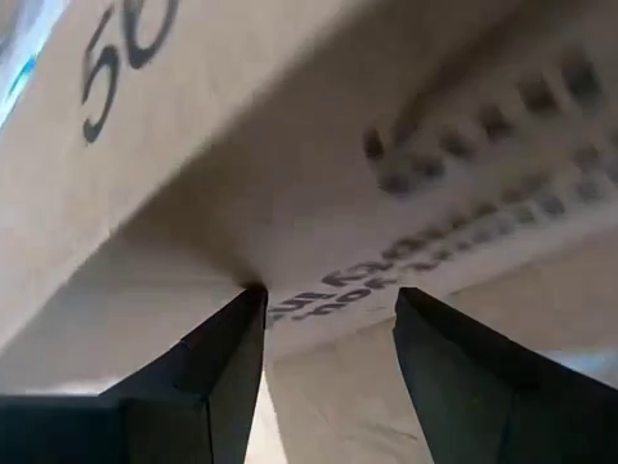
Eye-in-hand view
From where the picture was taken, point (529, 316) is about 17 centimeters away.
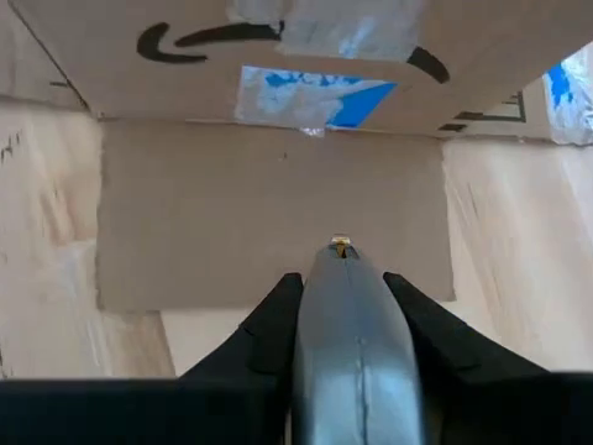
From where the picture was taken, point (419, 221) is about 24 centimeters away.
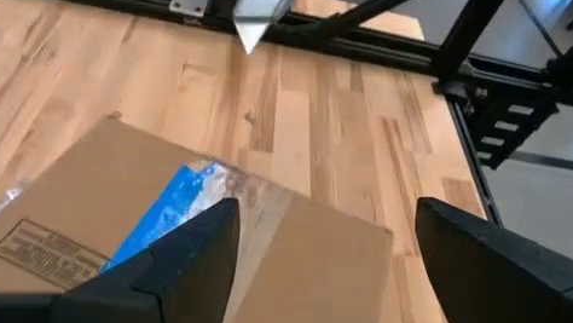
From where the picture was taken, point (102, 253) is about 21 centimeters away.
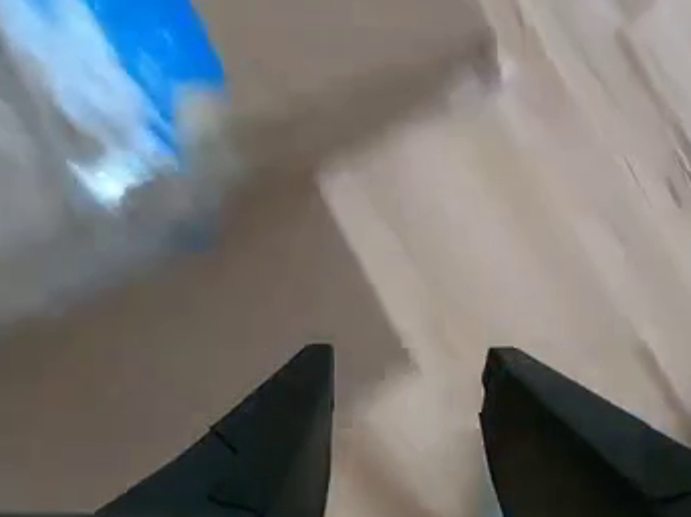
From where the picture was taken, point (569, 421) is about 8 centimeters away.
